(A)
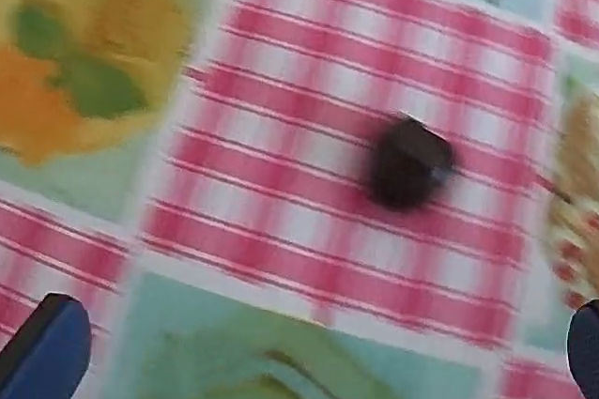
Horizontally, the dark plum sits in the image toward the right.
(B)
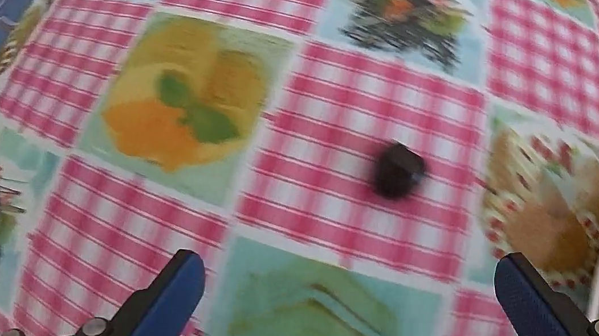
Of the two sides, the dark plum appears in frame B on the right.
